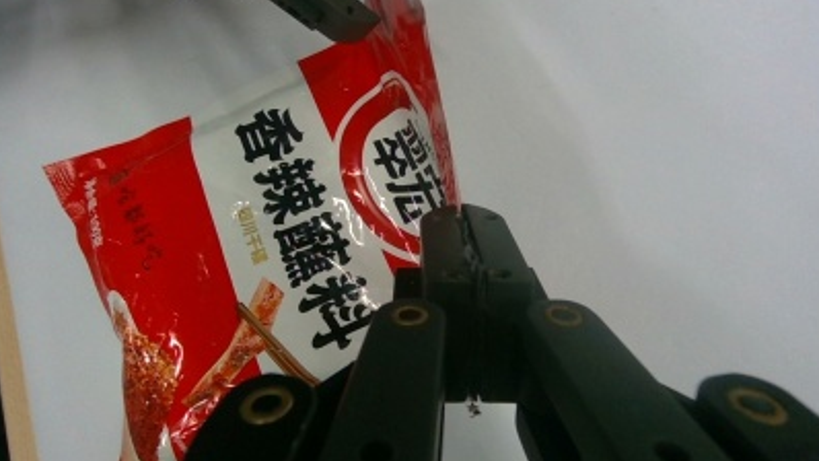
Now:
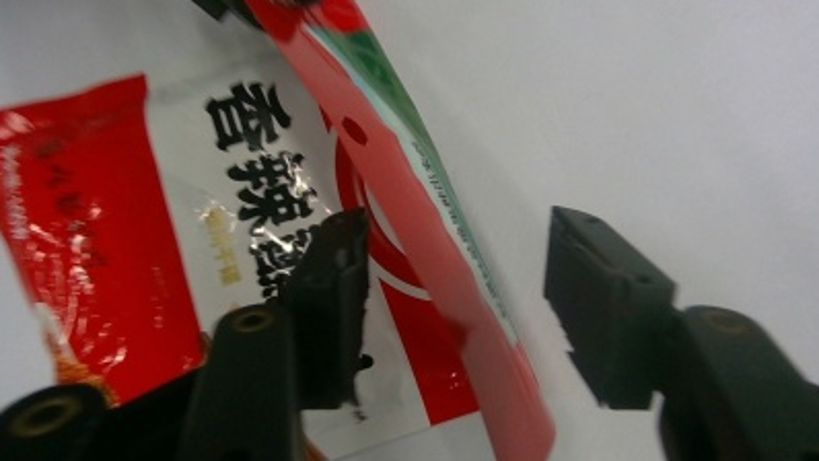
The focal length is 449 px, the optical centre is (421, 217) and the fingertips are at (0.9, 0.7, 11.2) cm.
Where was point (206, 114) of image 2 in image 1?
[236, 137]
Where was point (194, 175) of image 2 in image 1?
[229, 184]
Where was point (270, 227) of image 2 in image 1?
[290, 217]
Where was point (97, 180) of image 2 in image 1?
[155, 196]
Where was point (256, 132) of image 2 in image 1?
[275, 146]
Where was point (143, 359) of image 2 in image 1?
[190, 327]
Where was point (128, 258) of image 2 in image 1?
[179, 251]
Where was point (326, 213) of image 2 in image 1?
[334, 202]
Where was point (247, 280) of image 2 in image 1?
[273, 259]
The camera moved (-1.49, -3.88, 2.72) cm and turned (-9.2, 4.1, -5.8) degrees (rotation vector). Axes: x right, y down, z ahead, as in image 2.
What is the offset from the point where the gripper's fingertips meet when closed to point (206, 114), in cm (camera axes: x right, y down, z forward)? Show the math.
Same point in image 1: (236, 137)
Lens distortion: small
Without the rotation = (236, 137) rotated by (9.2, -4.1, 5.8) degrees = (201, 34)
Shift in y = 34 - 114 = -80 px
Pixels from centre = 34 - 217 = -183 px
Depth = (focal length · move down - pixels from centre · move ahead) / shift = (449 · (-3.88) - (-183) · 2.72) / (-80) = (-1742.12 - (-497.76)) / (-80) = -1244.36 / (-80) = 15.6 cm
Right of the camera = (x - centre x) · depth / focal length = (206 - 421) · 15.6 / 449 = -7.5 cm
Down from the camera = (y - centre y) · depth / focal length = (114 - 217) · 15.6 / 449 = -3.6 cm
Offset = (right, down, depth) - fingertips = (-7.5, -3.6, 15.6) - (0.9, 0.7, 11.2) = (-8.4, -4.3, 4.4) cm
Between the fingers? no
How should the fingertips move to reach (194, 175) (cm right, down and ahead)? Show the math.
Same point in image 1: (229, 184)
Lens distortion: small
Without the rotation = (229, 184) rotated by (9.2, -4.1, 5.8) degrees = (192, 85)
Shift in y = 85 - 175 = -90 px
Pixels from centre = 85 - 217 = -132 px
Depth = (focal length · move down - pixels from centre · move ahead) / shift = (449 · (-3.88) - (-132) · 2.72) / (-90) = (-1742.12 - (-359.04)) / (-90) = -1383.08 / (-90) = 15.4 cm
Right of the camera = (x - centre x) · depth / focal length = (194 - 421) · 15.4 / 449 = -7.8 cm
Down from the camera = (y - centre y) · depth / focal length = (175 - 217) · 15.4 / 449 = -1.4 cm
Offset = (right, down, depth) - fingertips = (-7.8, -1.4, 15.4) - (0.9, 0.7, 11.2) = (-8.7, -2.1, 4.2) cm
Between the fingers? no
